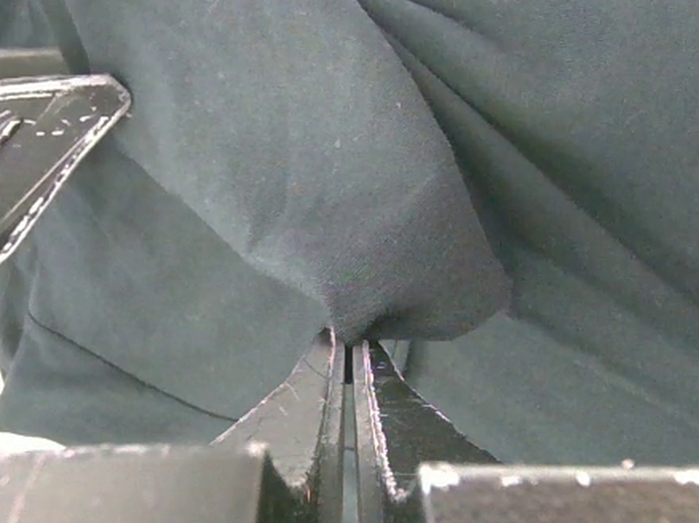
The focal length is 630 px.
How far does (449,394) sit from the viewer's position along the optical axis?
8.42 inches

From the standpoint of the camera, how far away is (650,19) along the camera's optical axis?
0.140m

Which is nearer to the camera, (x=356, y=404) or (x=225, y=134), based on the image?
(x=356, y=404)

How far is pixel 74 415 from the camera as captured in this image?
0.345 meters

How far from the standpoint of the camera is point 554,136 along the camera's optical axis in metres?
0.160

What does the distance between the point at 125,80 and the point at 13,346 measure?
231 millimetres

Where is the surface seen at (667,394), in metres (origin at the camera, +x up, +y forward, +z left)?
(-0.037, 0.170, -0.088)

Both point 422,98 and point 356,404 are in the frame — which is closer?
point 356,404

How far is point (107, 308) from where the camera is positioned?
12.40 inches

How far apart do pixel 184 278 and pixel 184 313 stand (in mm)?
18

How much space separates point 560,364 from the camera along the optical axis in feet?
0.609

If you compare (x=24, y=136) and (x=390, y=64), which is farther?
(x=24, y=136)

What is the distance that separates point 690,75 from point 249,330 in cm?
18.2

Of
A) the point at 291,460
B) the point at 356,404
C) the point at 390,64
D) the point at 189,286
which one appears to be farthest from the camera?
the point at 189,286

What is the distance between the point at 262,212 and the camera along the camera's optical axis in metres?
0.181

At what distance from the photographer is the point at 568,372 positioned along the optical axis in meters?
0.185

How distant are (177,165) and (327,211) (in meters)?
0.073

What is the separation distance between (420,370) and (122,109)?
137 mm

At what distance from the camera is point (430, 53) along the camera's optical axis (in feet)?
0.541

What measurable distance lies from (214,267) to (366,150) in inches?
4.74

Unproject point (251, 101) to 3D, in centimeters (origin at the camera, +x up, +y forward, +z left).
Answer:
(4.6, 18.1, 2.8)

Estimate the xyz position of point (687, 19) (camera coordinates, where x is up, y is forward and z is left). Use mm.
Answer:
(53, 137, -74)

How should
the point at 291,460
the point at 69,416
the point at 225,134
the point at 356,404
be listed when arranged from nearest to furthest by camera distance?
the point at 291,460, the point at 356,404, the point at 225,134, the point at 69,416
